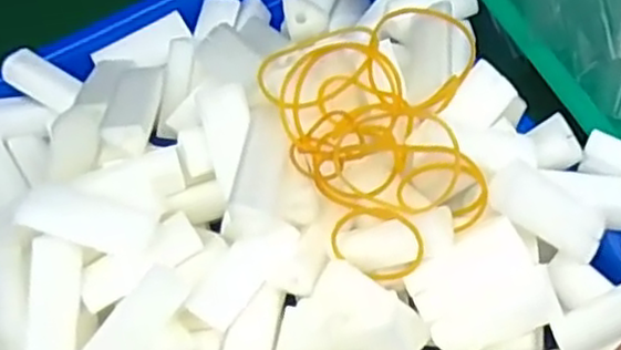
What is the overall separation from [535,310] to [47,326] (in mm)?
170

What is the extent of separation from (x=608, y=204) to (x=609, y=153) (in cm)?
2.4

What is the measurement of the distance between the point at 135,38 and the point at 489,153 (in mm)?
184

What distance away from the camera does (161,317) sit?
273mm

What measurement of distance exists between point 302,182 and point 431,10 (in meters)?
0.09

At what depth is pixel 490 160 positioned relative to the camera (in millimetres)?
279

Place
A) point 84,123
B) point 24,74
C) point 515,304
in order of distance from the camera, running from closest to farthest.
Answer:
1. point 515,304
2. point 84,123
3. point 24,74

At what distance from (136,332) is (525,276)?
136 millimetres

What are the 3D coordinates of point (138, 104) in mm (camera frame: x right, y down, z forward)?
(-69, -29, 317)

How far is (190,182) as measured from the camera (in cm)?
31.2

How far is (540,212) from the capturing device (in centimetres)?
27.5

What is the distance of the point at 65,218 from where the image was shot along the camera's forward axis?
28.4cm

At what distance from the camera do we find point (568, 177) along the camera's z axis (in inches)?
10.85

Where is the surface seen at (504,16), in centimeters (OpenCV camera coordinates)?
(9.1, -7.5, 34.0)

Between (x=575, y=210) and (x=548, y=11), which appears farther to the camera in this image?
(x=548, y=11)

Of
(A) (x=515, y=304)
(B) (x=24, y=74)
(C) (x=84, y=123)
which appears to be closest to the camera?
(A) (x=515, y=304)

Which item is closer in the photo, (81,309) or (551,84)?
(81,309)

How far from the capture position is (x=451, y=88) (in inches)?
11.00

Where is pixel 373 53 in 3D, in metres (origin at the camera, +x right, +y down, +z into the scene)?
(0.024, -0.047, 0.285)

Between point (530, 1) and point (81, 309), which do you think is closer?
point (81, 309)

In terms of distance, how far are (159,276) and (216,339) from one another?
3.5cm

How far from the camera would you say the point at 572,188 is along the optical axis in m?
0.28

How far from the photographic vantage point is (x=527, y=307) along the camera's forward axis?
266 mm
